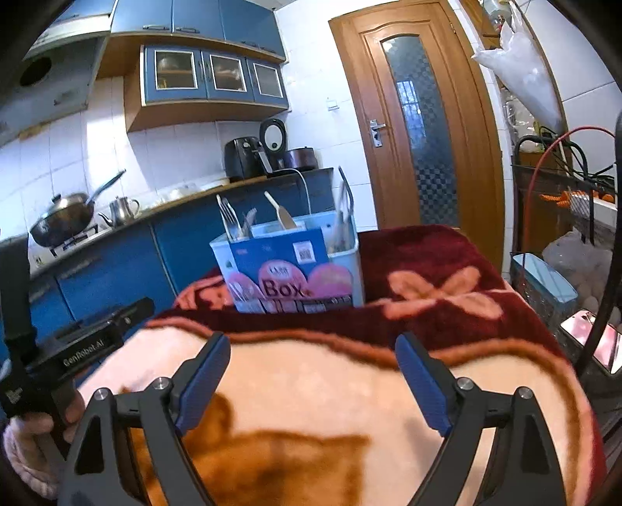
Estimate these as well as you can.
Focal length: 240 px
Question: Out of point x=382, y=437 and point x=399, y=136, which is closer in?
Answer: point x=382, y=437

Question: Of point x=380, y=356 and point x=197, y=352, which sits deeper in the scene?
Answer: point x=197, y=352

Question: what is the distance from camera to point x=155, y=158 minus the distance to point x=371, y=252
Report lengths in cm.
Answer: ~57.4 cm

Question: What's the depth to point x=408, y=394? Report lengths in cm.
Answer: ~15.3 cm

Question: Point x=382, y=437 is how far from point x=380, y=356? Report lengths in cm.
Answer: ~8.2 cm

